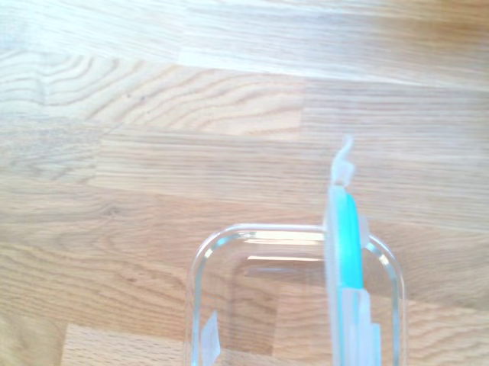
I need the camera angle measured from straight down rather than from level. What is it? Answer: 11 deg
